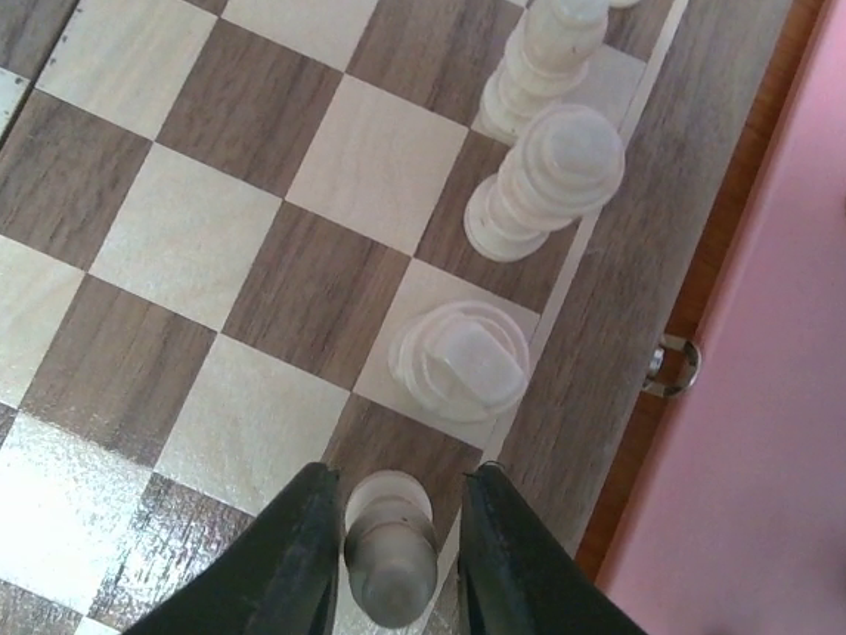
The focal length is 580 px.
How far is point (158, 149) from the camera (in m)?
0.121
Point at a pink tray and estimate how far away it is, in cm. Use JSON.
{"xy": [744, 538], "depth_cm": 14.0}
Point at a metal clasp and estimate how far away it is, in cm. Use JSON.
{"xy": [672, 343], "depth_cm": 13.4}
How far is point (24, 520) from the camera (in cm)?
11.4
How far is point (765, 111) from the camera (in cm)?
14.8
